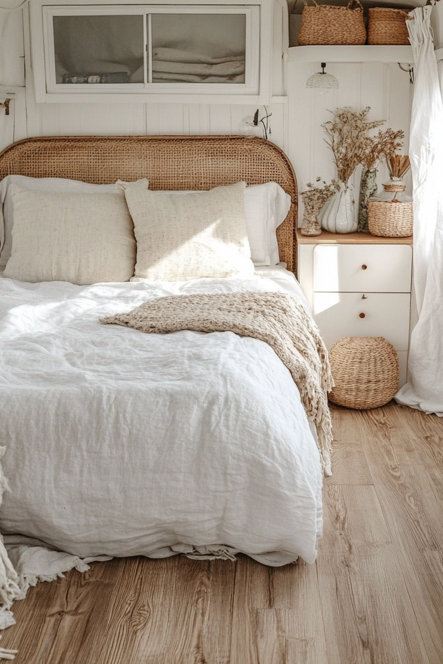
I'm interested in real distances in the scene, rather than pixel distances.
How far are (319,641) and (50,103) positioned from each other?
3198 mm

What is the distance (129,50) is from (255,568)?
283 cm

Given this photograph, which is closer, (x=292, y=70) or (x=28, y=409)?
(x=28, y=409)

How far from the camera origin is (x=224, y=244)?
11.9 feet

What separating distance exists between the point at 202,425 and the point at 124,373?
34cm

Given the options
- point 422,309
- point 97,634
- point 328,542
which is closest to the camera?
point 97,634

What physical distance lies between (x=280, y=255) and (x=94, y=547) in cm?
229

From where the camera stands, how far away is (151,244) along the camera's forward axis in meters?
3.58

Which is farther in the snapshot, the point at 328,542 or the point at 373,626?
the point at 328,542

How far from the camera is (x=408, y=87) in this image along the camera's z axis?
3.93 m

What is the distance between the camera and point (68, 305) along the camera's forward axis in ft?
10.1

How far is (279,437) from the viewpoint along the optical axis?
215 centimetres

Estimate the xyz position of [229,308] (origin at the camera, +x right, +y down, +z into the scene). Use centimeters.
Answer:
(3, -9, 286)

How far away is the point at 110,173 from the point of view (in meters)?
4.06

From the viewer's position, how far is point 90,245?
3593 millimetres

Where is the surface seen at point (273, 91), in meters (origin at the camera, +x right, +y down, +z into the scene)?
(0.29, -1.33, 3.97)

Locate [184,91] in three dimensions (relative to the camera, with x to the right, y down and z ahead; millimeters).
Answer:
(-203, -1307, 3908)

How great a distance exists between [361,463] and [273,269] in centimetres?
123

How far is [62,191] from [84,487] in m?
2.22

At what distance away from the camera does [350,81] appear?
3.94 metres

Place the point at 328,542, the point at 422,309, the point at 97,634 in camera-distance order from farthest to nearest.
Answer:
the point at 422,309
the point at 328,542
the point at 97,634

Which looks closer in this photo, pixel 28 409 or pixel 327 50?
pixel 28 409

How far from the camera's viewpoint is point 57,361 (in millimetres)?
2419
